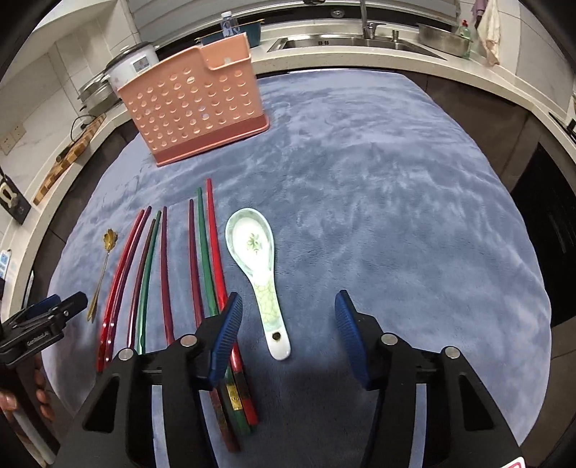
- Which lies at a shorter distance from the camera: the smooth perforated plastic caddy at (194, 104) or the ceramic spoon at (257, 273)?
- the ceramic spoon
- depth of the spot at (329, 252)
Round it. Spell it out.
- seventeen centimetres
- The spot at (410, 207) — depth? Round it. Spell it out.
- seventeen centimetres
